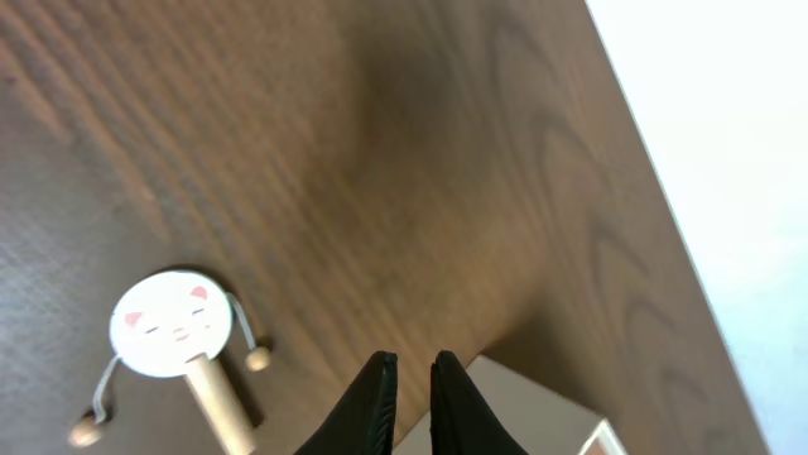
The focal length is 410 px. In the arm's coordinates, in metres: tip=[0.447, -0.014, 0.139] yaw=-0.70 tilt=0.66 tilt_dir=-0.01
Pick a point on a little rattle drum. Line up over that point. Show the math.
Little rattle drum: at (172, 314)
Spot straight below the gripper: (262, 275)
Error right in the image: about -0.044 m
Error up in the image: about -0.015 m
Image right, in the arm's axes = (cos(yaw), sin(yaw)) = (cos(-0.70), sin(-0.70)) = (0.765, -0.644)
Image up, in the arm's axes = (-sin(yaw), cos(yaw)) = (0.644, 0.765)
Move = error right * image right + error up * image up = -0.044 * (0.765, -0.644) + (-0.015) * (0.644, 0.765) = (-0.043, 0.017) m
Goal = tip + move = (0.447, -0.014) + (-0.043, 0.017) = (0.404, 0.003) m
Length of the move = sqrt((-0.043)^2 + 0.017^2) = 0.046 m
Lined up to begin with (within 0.02 m)? 0.046 >= 0.02, so no
